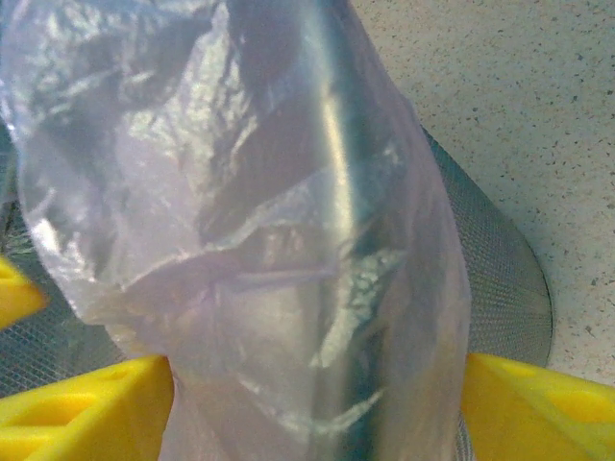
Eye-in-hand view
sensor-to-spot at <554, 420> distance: 6.0 centimeters
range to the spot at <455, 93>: 33.9 centimeters
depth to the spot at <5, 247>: 20.5 centimeters
